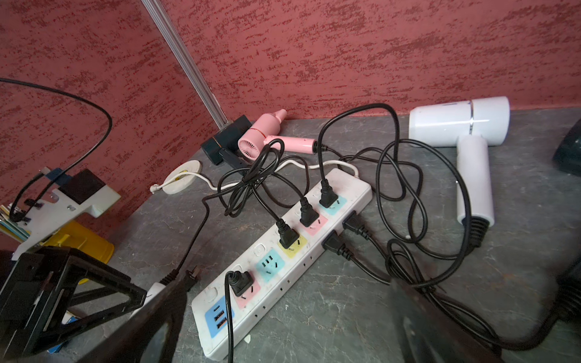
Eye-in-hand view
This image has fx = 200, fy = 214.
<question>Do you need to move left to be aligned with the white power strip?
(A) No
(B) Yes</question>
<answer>B</answer>
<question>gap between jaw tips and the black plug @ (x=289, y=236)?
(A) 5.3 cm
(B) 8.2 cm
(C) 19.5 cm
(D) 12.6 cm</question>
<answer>C</answer>
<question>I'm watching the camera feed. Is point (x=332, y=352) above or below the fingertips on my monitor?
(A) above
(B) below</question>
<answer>B</answer>
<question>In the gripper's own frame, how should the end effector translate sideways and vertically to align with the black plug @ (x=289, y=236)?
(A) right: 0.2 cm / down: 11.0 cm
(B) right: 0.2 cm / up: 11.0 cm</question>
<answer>A</answer>
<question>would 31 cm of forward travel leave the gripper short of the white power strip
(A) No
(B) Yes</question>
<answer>A</answer>
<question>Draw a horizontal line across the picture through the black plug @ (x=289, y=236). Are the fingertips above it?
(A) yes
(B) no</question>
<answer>B</answer>
